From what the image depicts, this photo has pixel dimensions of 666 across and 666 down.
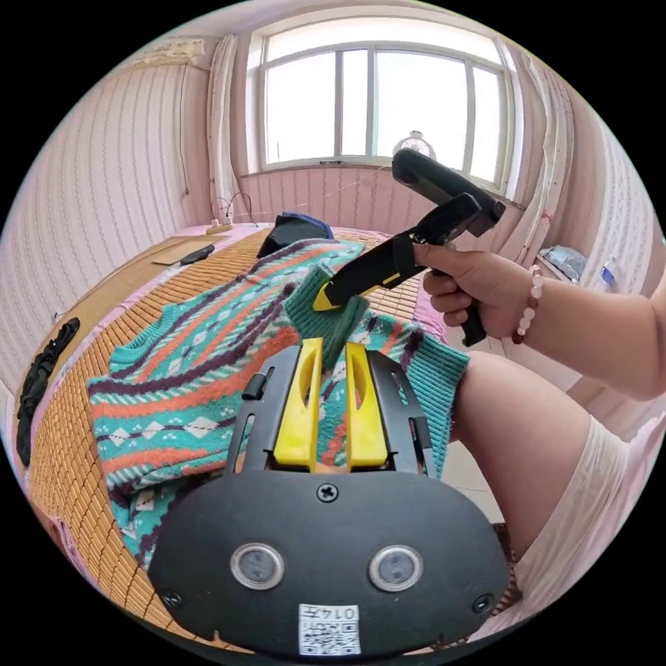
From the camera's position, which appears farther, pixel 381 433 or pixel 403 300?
pixel 403 300

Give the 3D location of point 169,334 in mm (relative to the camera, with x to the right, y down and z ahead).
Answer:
(-378, -16, 348)

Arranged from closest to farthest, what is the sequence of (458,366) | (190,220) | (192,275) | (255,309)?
(458,366) → (255,309) → (192,275) → (190,220)

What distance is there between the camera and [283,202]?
1.51 metres

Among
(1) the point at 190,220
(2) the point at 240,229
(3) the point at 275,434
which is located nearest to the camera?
(3) the point at 275,434

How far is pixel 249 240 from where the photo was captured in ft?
2.82

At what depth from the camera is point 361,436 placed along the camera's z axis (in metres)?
0.07

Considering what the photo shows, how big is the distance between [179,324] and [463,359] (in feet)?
1.95

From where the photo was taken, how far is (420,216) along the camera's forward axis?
122.9 cm

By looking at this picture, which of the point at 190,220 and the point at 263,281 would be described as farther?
the point at 190,220

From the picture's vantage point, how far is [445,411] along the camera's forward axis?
254 mm

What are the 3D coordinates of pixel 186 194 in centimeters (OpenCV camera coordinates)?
(-147.6, -144.2, 124.0)

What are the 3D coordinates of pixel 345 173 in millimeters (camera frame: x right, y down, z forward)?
(79, -1321, 1198)

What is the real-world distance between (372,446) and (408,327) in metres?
0.30

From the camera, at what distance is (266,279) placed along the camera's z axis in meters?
0.49

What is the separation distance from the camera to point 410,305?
455 millimetres

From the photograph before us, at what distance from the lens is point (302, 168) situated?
4.118ft

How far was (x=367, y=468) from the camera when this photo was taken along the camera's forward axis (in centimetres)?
6.0

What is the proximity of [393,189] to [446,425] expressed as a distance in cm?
160.1

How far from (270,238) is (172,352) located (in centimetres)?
47.7

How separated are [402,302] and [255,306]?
348 millimetres

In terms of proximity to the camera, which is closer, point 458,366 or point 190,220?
point 458,366

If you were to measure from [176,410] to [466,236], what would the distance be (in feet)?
5.94
